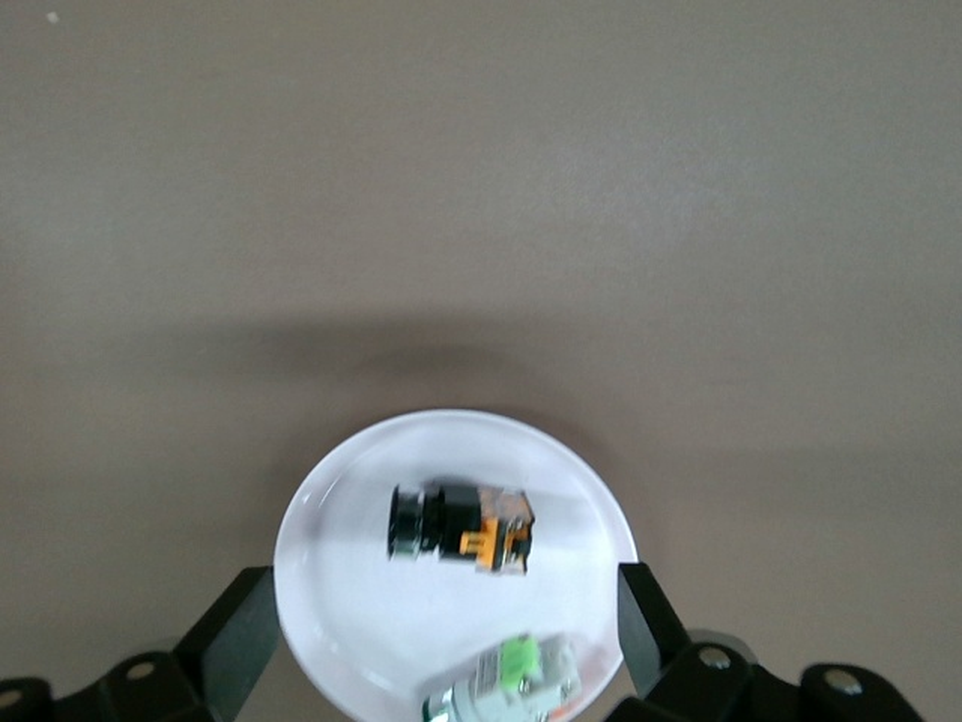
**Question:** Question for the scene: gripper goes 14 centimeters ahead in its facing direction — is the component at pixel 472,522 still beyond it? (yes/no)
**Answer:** no

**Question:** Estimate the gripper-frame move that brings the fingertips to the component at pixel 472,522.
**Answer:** 0.6 centimeters right, 2.4 centimeters down, 9.9 centimeters forward

